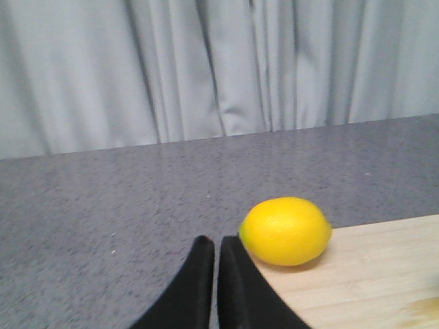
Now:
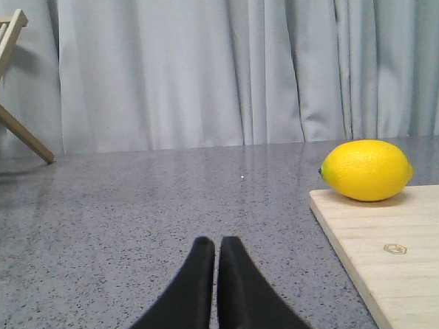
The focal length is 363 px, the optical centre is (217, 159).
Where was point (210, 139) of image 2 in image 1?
[119, 138]
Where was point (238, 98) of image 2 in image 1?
[148, 92]
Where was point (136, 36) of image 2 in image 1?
[11, 19]
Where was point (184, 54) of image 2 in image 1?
[77, 44]
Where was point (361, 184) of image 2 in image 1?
[279, 254]
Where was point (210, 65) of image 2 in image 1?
[111, 57]
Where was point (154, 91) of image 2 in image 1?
[45, 85]
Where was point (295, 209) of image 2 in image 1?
hidden
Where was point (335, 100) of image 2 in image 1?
[254, 94]
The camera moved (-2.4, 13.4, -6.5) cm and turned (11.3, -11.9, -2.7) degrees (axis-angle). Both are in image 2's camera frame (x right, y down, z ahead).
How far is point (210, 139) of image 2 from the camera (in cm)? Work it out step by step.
Same point in image 1: (119, 138)
Lens distortion: small
With the camera's turn undone = (119, 138) rotated by (-11.3, 11.9, 2.7) degrees = (196, 207)
Disparity in y = 207 - 139 = 68 px
Pixels from centre = 207 - 159 = 48 px
Depth = (focal length * move down - pixels from centre * move ahead) / disparity = (363 * 13.4 - 48 * (-6.5)) / 68 = (4864.2 - (-312)) / 68 = 5176.2 / 68 = 76.1 cm
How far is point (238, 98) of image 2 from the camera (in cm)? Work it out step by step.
Same point in image 1: (148, 92)
Lens distortion: small
With the camera's turn undone = (148, 92) rotated by (-11.3, 11.9, 2.7) degrees = (226, 164)
Disparity in y = 164 - 98 = 66 px
Pixels from centre = 164 - 159 = 5 px
Depth = (focal length * move down - pixels from centre * move ahead) / disparity = (363 * 13.4 - 5 * (-6.5)) / 66 = (4864.2 - (-32.5)) / 66 = 4896.7 / 66 = 74.2 cm
